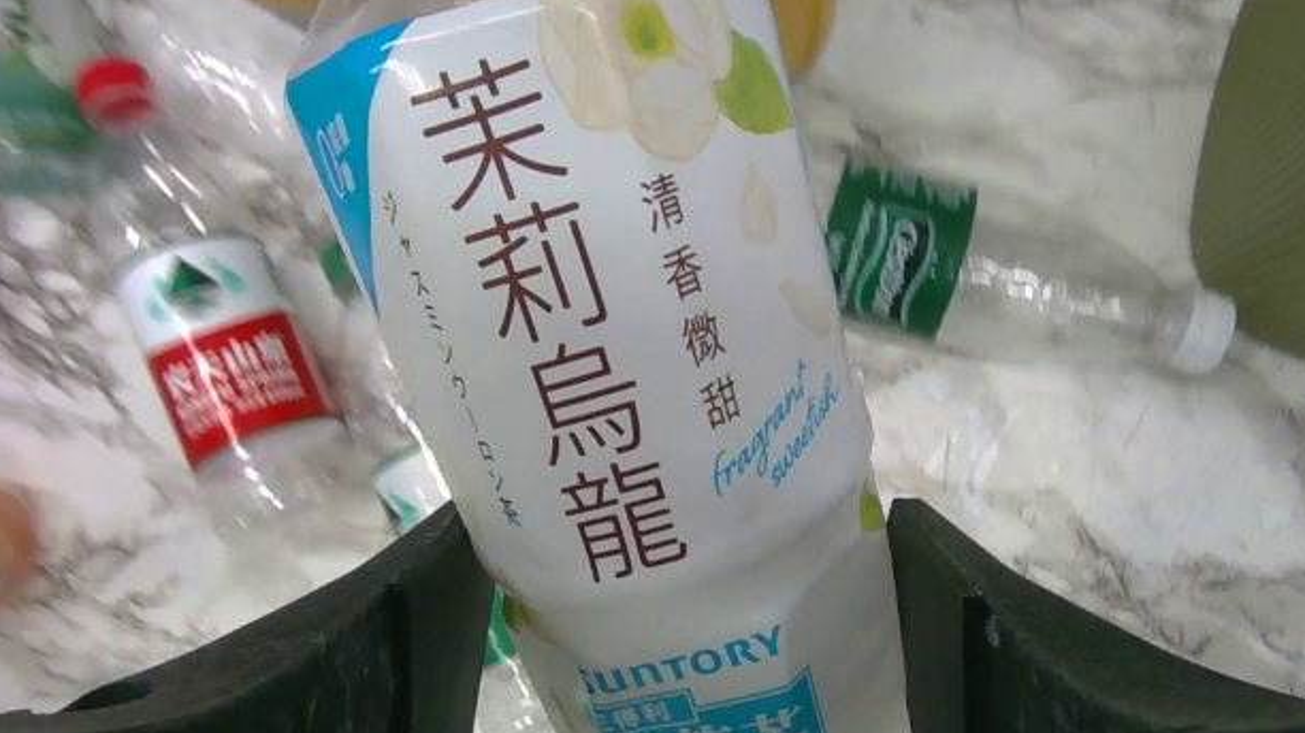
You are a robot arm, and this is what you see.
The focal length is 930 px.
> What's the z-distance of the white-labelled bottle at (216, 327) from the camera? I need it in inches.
14.8 inches
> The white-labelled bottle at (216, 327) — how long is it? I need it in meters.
0.219 meters
